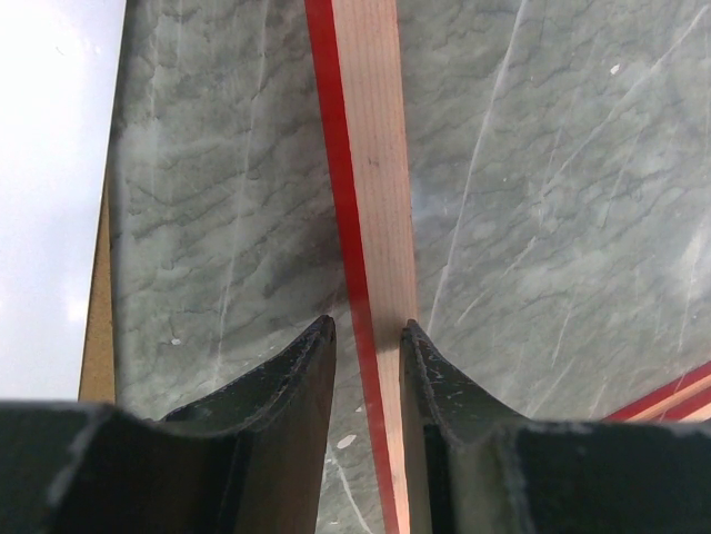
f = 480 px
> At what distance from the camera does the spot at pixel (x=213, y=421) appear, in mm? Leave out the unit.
72
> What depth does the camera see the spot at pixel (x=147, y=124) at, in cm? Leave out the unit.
11.8
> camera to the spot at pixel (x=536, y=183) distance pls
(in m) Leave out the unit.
0.173
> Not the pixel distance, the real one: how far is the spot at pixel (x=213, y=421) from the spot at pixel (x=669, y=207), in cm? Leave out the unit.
22.2
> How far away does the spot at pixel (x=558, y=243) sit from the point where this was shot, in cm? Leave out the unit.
19.1
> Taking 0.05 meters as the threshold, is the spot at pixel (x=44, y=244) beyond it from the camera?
Yes
